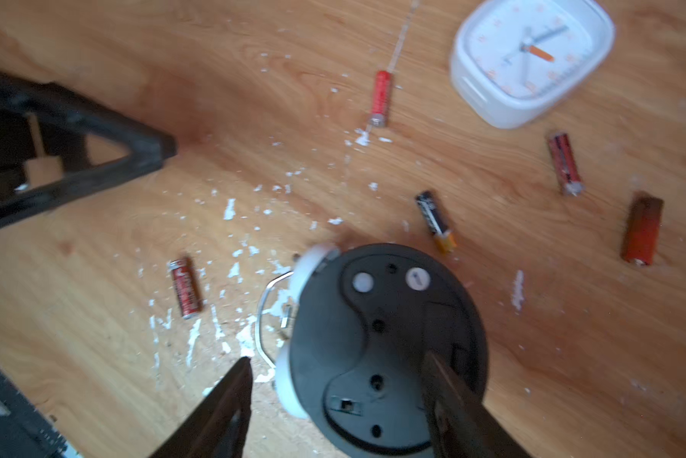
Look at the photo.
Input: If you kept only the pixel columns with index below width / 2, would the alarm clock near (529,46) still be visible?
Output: no
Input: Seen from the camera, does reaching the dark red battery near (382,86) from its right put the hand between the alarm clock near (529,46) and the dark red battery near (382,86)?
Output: yes
